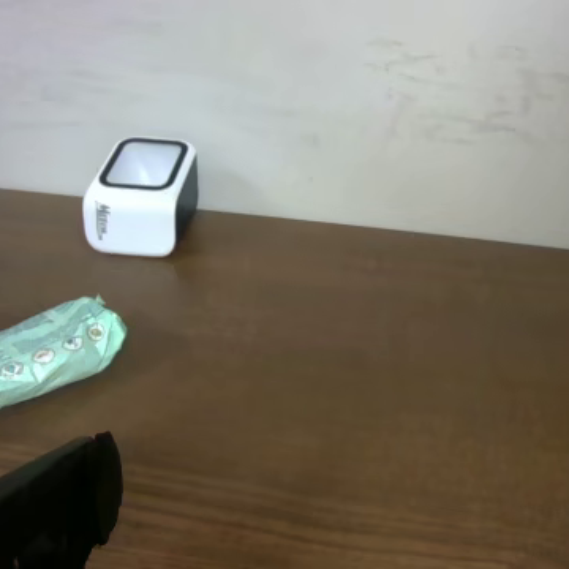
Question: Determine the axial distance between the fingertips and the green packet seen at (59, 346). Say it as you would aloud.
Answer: Twenty-one centimetres.

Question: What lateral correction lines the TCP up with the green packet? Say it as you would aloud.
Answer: Left twenty centimetres.

